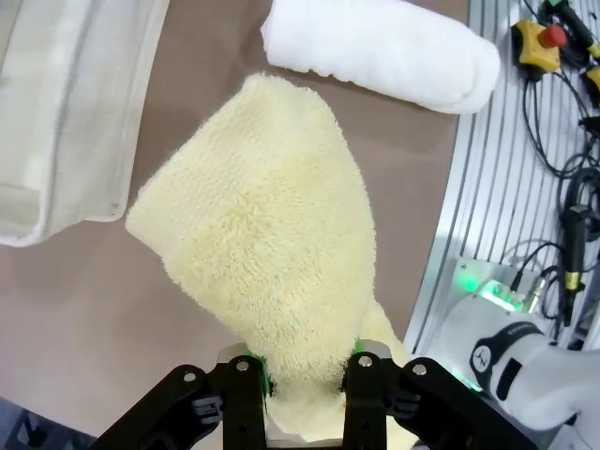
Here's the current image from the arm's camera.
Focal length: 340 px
The vector from the spot at 201,407 to the white towel near 381,50 has a length of twenty-seven centimetres.
Relative to the camera, the white towel near 381,50 sits at a depth of twenty-four centimetres.
In this image, the depth of the spot at 256,390 is roughly nine centimetres.
Taking the spot at 201,407 as the reference, the spot at 349,130 is farther away by twenty-three centimetres.
From the lens, the spot at 547,240 is about fifty-two centimetres away.
From the lens, the spot at 474,282 is about fifty centimetres away.
The distance of the spot at 349,130 from the spot at 262,196 is about twenty-four centimetres.
In camera coordinates, the spot at 331,131 has a depth of eleven centimetres.
